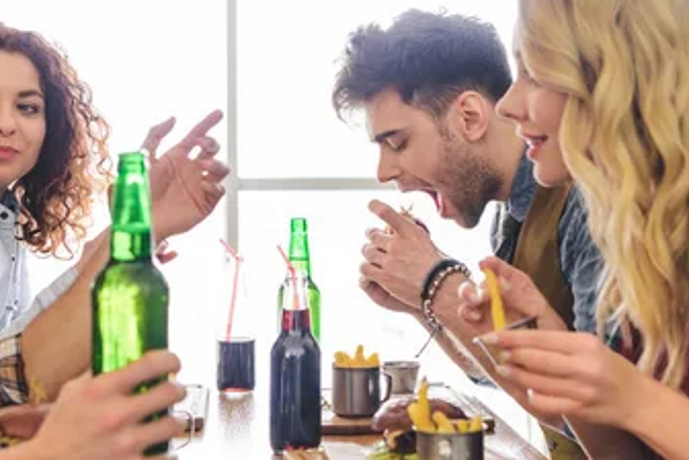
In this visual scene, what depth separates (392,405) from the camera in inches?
66.5

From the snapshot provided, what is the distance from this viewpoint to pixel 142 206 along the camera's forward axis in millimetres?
1210

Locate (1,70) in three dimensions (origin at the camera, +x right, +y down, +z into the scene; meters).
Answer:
(-0.72, -0.33, 2.52)

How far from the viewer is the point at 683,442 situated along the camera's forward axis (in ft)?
4.44

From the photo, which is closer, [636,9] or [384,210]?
[636,9]

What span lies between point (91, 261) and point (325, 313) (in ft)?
6.96

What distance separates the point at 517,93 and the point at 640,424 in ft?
1.93

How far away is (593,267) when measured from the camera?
2.02 m

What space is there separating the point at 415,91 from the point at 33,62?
2.71ft

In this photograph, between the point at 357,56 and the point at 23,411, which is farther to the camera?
the point at 357,56

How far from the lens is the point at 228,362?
2.22 m

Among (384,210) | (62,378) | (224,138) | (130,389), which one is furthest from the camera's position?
(224,138)

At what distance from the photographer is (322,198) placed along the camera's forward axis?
13.1 ft

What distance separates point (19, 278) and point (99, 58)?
1.41m

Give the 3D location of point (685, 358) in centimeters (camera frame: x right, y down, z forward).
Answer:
(40, 15, 148)

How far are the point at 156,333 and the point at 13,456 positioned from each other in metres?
0.23

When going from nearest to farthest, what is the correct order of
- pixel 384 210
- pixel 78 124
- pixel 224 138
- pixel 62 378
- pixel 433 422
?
pixel 433 422 < pixel 62 378 < pixel 384 210 < pixel 78 124 < pixel 224 138

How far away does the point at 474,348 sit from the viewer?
6.86 ft

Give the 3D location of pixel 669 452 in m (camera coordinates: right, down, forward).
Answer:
(0.35, 0.24, 1.36)

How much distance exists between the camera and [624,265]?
4.90 ft

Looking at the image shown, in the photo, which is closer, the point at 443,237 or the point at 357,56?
the point at 357,56

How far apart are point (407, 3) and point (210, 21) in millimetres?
644

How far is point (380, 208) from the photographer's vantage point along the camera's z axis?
2202mm
